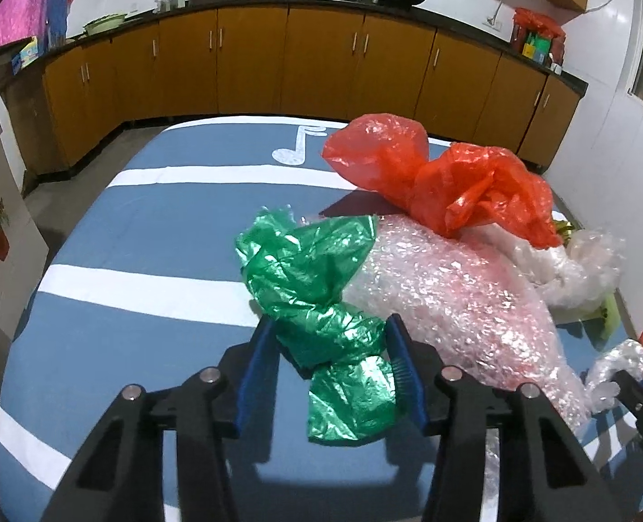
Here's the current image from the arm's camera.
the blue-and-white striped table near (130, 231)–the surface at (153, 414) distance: 17.2 cm
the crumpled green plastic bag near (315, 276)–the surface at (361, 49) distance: 147.1 cm
